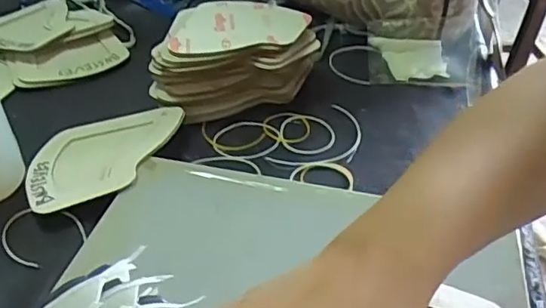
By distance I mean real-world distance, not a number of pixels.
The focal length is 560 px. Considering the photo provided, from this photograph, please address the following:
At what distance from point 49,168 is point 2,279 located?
0.344 feet

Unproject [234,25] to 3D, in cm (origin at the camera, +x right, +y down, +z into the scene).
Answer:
(-3.7, -12.4, 53.4)

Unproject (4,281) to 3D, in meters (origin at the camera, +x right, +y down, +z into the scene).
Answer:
(-0.179, 0.085, 0.371)

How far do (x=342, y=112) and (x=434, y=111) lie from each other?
3.88 inches

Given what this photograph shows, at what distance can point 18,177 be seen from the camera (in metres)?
0.433

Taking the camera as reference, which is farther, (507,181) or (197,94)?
(197,94)

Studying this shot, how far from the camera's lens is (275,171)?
1.555 ft

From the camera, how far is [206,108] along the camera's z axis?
20.55 inches

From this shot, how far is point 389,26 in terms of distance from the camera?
60.9 centimetres

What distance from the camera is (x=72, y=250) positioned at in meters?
0.393

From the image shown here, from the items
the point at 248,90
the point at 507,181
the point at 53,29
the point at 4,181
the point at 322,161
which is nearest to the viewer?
the point at 507,181

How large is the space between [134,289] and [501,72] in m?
0.505

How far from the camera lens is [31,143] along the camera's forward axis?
0.487 metres

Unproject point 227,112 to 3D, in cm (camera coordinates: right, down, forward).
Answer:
(-4.3, -3.9, 52.9)

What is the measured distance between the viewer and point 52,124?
20.03 inches

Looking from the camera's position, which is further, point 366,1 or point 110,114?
point 366,1

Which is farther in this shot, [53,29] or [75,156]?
[53,29]

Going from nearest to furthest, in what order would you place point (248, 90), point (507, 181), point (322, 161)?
point (507, 181), point (322, 161), point (248, 90)

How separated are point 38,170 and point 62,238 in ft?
0.252

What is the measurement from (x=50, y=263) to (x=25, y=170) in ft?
0.314

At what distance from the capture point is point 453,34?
2.019 feet

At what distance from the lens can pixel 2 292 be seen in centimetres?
36.3

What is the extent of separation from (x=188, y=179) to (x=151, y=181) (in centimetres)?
2.7
